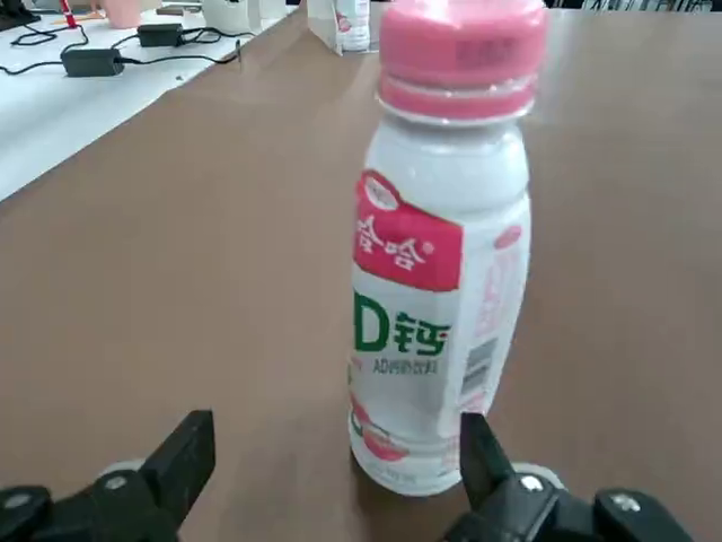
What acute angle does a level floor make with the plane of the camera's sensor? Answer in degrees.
49 deg
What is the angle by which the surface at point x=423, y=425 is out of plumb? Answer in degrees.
0 deg
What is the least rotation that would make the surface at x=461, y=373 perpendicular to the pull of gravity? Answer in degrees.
89 deg
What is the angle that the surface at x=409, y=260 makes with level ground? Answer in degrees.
82 deg
